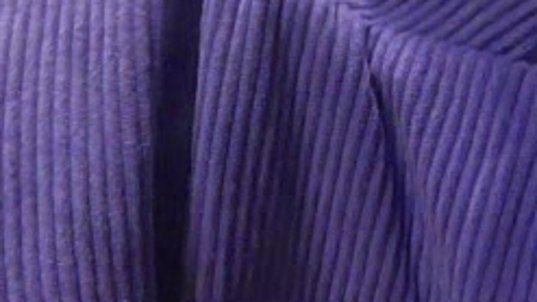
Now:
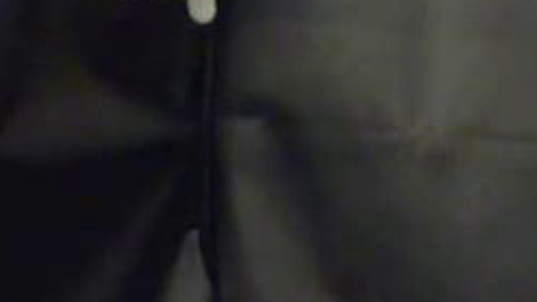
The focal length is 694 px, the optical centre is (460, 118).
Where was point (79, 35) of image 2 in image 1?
hidden
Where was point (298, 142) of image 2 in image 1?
hidden
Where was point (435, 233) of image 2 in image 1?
out of view
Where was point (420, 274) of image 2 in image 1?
out of view
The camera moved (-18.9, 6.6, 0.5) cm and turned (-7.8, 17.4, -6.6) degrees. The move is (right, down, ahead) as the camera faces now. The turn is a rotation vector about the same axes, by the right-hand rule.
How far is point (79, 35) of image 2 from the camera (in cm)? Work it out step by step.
Match in image 1: hidden, so can't triangulate
Depth ~ 42.1 cm
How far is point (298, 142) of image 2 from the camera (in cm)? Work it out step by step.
Match in image 1: hidden, so can't triangulate
Depth ~ 58.3 cm
